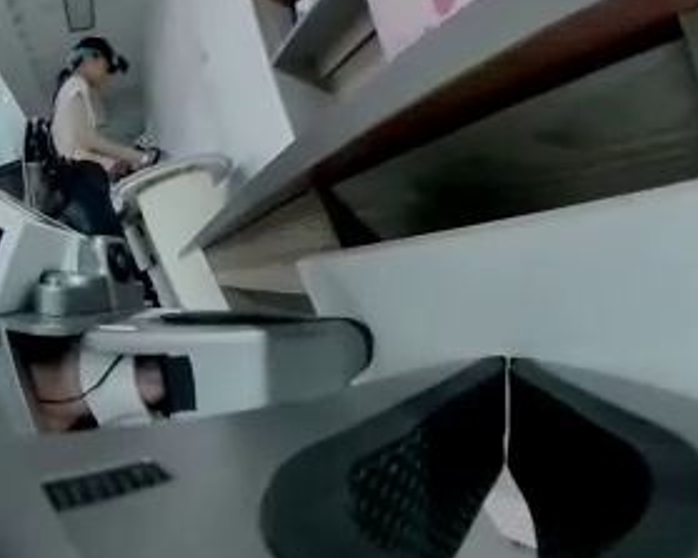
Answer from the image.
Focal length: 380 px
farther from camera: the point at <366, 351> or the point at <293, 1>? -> Looks like the point at <293, 1>.
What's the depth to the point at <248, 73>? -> The camera is 53.0 inches from the point at <248, 73>.
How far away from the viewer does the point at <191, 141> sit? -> Approximately 96.7 inches.
